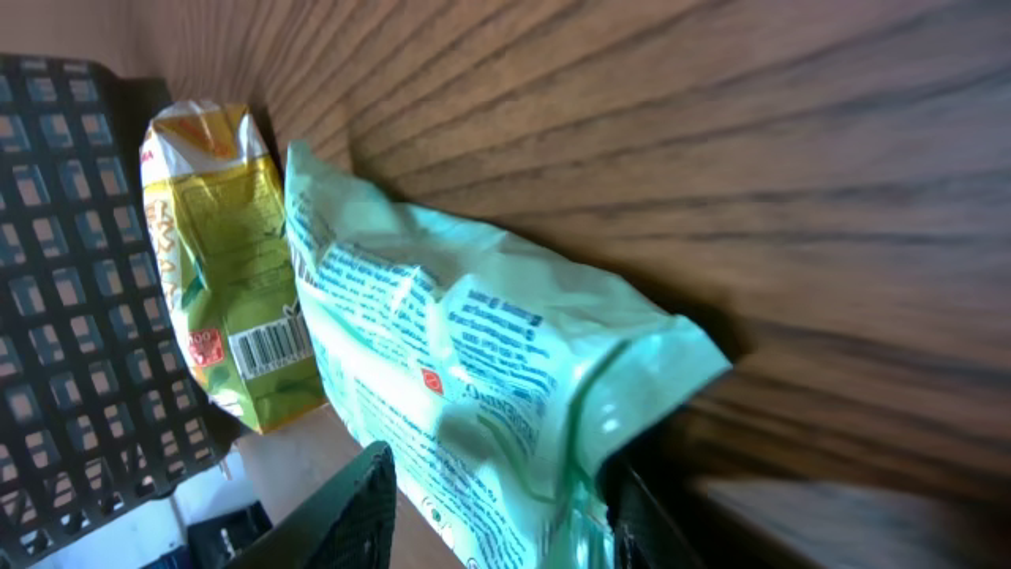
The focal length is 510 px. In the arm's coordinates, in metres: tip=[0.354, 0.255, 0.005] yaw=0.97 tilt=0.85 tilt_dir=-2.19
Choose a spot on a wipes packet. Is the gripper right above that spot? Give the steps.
Wipes packet: at (503, 361)
Where the gripper would land: (499, 470)
Error right in the image: about -0.002 m
Error up in the image: about 0.021 m
Image right, in the arm's axes = (cos(yaw), sin(yaw)) = (cos(0.97), sin(0.97)) = (0.565, 0.825)
Image up, in the arm's axes = (-sin(yaw), cos(yaw)) = (-0.825, 0.565)
Move = error right * image right + error up * image up = -0.002 * (0.565, 0.825) + 0.021 * (-0.825, 0.565) = (-0.018, 0.010) m
Target = tip + move = (0.354, 0.255) + (-0.018, 0.010) = (0.336, 0.265) m
Distance to move = sqrt((-0.018)^2 + 0.010^2) = 0.021 m
Lined up (within 0.02 m)? 0.021 >= 0.02, so no
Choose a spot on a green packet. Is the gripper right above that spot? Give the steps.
Green packet: at (209, 174)
Where the gripper would land: (499, 470)
Error right in the image: about -0.170 m
Error up in the image: about 0.027 m
Image right, in the arm's axes = (cos(yaw), sin(yaw)) = (cos(0.97), sin(0.97)) = (0.565, 0.825)
Image up, in the arm's axes = (-sin(yaw), cos(yaw)) = (-0.825, 0.565)
Move = error right * image right + error up * image up = -0.170 * (0.565, 0.825) + 0.027 * (-0.825, 0.565) = (-0.118, -0.125) m
Target = tip + move = (0.354, 0.255) + (-0.118, -0.125) = (0.236, 0.130) m
Distance to move = sqrt((-0.118)^2 + (-0.125)^2) = 0.172 m
Lined up (within 0.02 m)? 0.172 >= 0.02, so no
